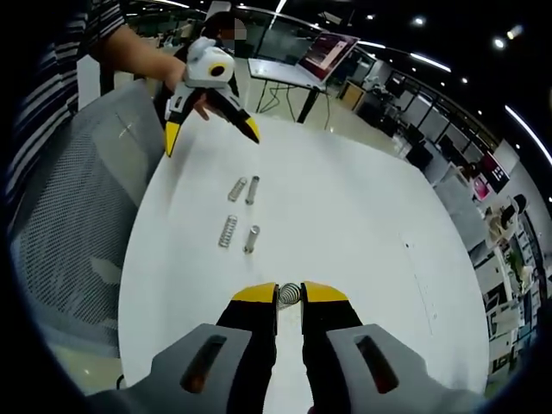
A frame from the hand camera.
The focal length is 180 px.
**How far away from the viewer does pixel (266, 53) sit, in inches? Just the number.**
144.8

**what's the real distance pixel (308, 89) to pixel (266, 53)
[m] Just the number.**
4.866

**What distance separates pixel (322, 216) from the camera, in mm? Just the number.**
356

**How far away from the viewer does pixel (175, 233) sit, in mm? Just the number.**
235

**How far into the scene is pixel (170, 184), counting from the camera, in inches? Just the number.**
11.2

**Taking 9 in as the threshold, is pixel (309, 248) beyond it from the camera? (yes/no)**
Yes.

